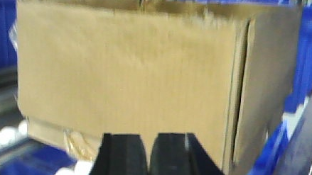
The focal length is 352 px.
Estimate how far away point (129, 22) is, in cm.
37.2
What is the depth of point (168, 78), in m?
0.359
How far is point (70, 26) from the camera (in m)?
0.417
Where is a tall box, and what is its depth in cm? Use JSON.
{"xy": [135, 71], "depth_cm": 37.3}
